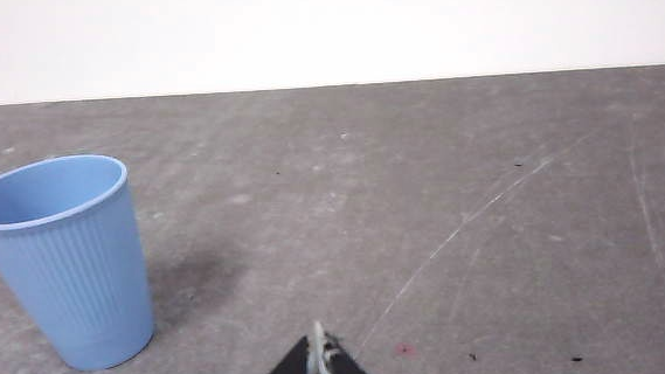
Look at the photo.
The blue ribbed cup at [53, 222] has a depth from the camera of 24.8 centimeters.
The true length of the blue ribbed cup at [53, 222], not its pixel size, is 12.1 centimeters.
